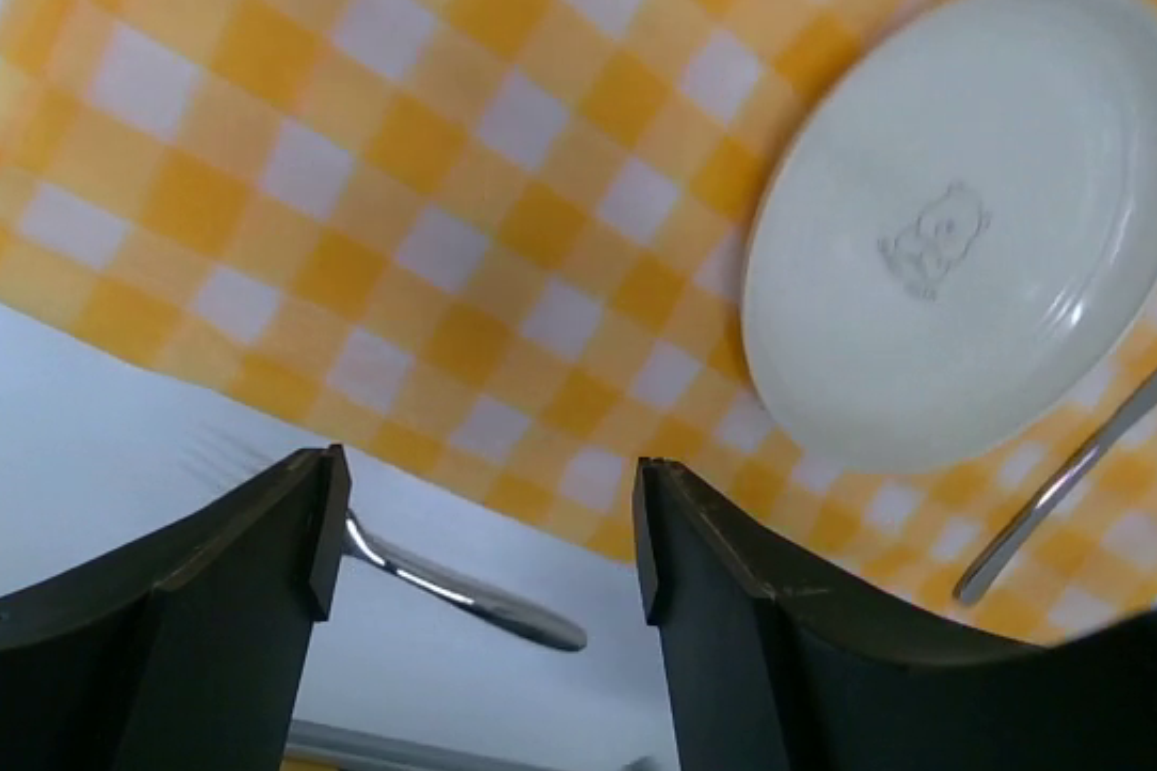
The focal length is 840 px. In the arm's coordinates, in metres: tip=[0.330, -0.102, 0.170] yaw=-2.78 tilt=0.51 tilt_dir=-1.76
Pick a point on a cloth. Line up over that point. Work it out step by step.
Cloth: at (387, 152)
Where the gripper would land: (376, 236)
Error right in the image ≈ 0.005 m
Error up in the image ≈ 0.027 m
Image right, in the arm's axes = (cos(yaw), sin(yaw)) = (cos(-2.78), sin(-2.78)) = (-0.935, -0.354)
Image up, in the arm's axes = (-sin(yaw), cos(yaw)) = (0.354, -0.935)
Move = error right × image right + error up × image up = 0.005 × (-0.935, -0.354) + 0.027 × (0.354, -0.935) = (0.005, -0.027) m
New position = tip + move = (0.330, -0.102) + (0.005, -0.027) = (0.335, -0.129) m
Length of the move = √(0.005² + (-0.027)²) = 0.027 m
Lined up before moving (within 0.02 m)? 0.027 ≥ 0.02, so no
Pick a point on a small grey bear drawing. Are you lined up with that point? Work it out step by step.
Small grey bear drawing: at (938, 238)
Where the gripper would land: (376, 236)
Error right in the image ≈ 0.225 m
Error up in the image ≈ -0.016 m
Image right, in the arm's axes = (cos(yaw), sin(yaw)) = (cos(-2.78), sin(-2.78)) = (-0.935, -0.354)
Image up, in the arm's axes = (-sin(yaw), cos(yaw)) = (0.354, -0.935)
Move = error right × image right + error up × image up = 0.225 × (-0.935, -0.354) + (-0.016) × (0.354, -0.935) = (-0.216, -0.065) m
New position = tip + move = (0.330, -0.102) + (-0.216, -0.065) = (0.114, -0.167) m
Length of the move = √((-0.216)² + (-0.065)²) = 0.226 m
Lined up (within 0.02 m)? 0.226 ≥ 0.02, so no
